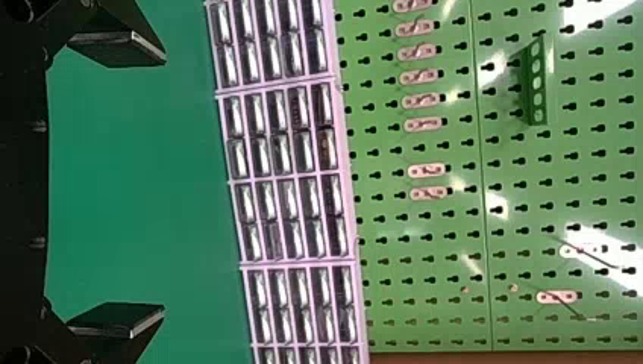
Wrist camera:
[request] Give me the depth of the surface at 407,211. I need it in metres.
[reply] 0.726
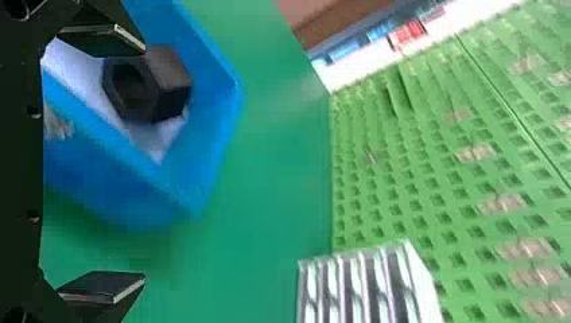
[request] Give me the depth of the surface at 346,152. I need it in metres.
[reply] 0.960
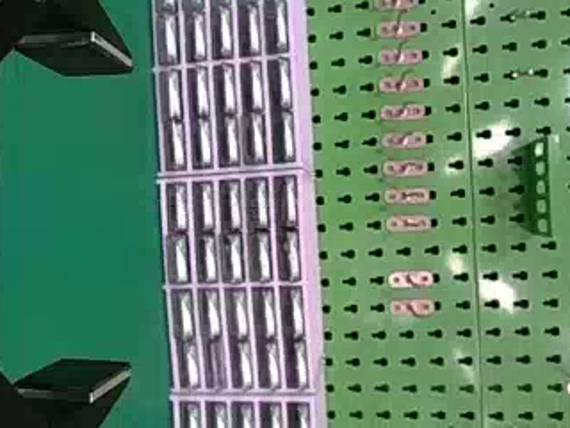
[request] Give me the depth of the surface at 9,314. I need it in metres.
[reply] 0.356
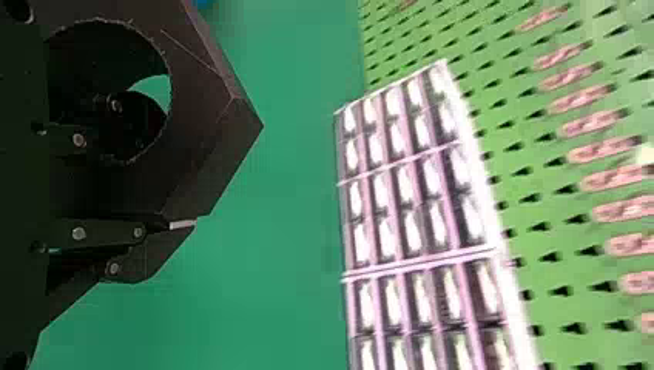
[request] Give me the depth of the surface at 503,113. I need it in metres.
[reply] 0.622
